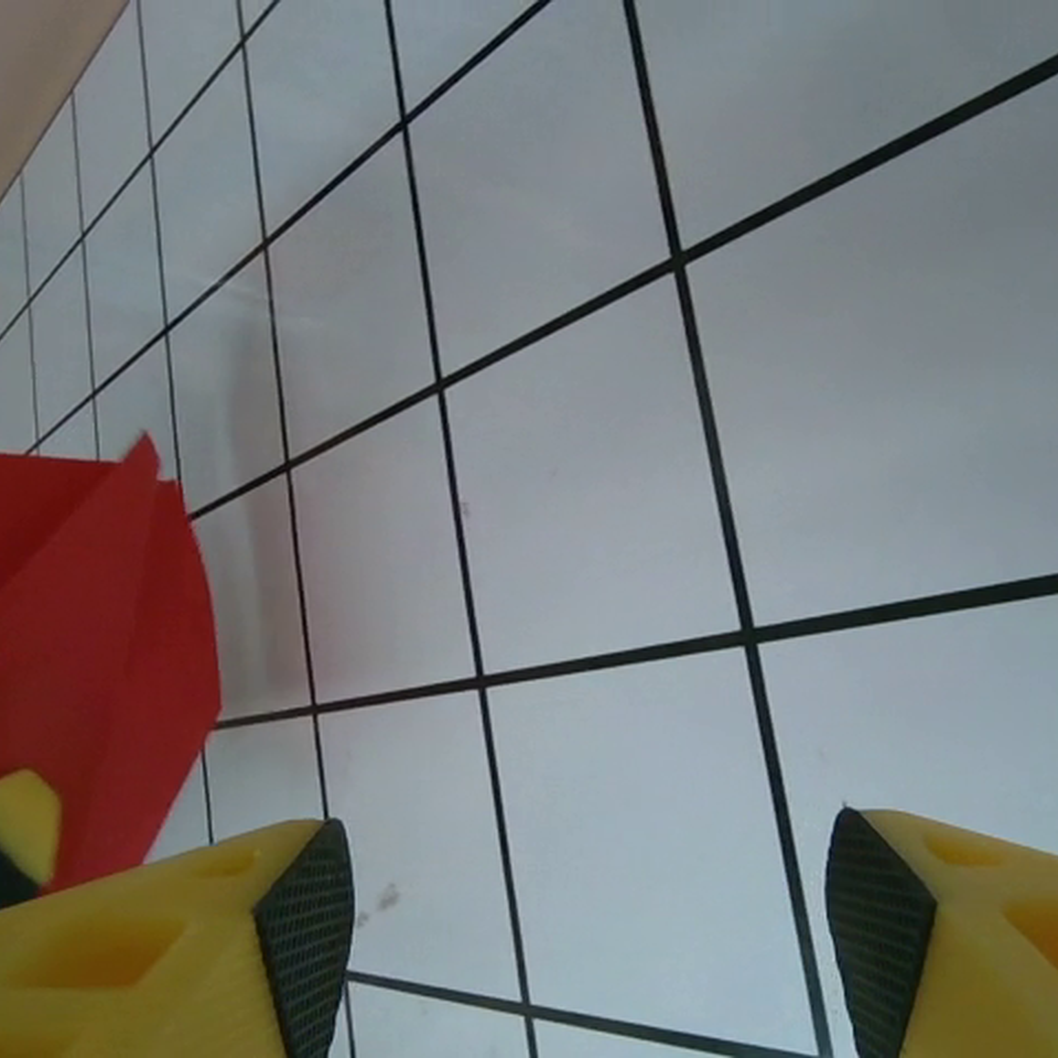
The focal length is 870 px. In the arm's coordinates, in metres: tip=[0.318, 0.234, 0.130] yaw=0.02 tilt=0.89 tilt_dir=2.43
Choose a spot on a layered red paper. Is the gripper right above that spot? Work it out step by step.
Layered red paper: at (78, 567)
Spot straight below the gripper: (974, 732)
Gap right in the image ≈ -0.240 m
Gap up in the image ≈ 0.044 m
Image right, in the arm's axes = (cos(yaw), sin(yaw)) = (cos(0.02), sin(0.02)) = (1.000, 0.020)
Image up, in the arm's axes = (-sin(yaw), cos(yaw)) = (-0.020, 1.000)
Move = gap right * image right + gap up * image up = -0.240 * (1.000, 0.020) + 0.044 * (-0.020, 1.000) = (-0.241, 0.039) m
Target = tip + move = (0.318, 0.234) + (-0.241, 0.039) = (0.077, 0.273) m
Length of the move = sqrt((-0.241)^2 + 0.039^2) = 0.244 m
Lined up (within 0.02 m)? 0.244 >= 0.02, so no
